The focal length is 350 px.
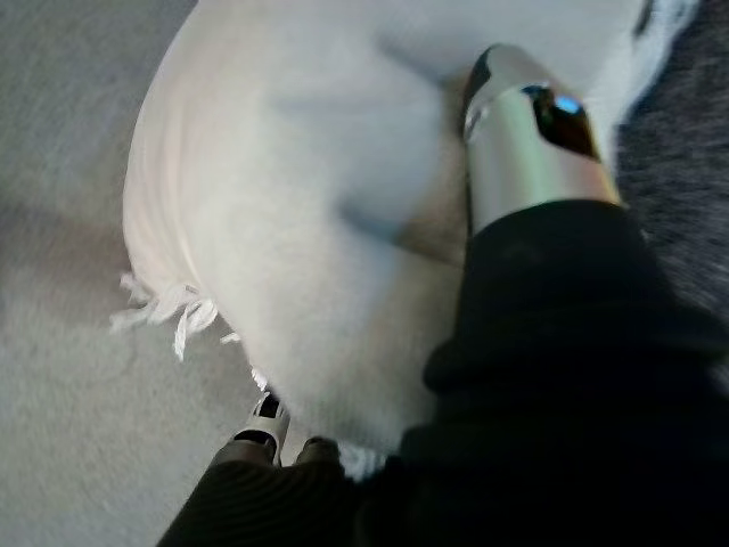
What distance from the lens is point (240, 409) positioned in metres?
0.412

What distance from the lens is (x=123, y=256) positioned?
350 mm

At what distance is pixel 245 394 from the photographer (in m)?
0.415
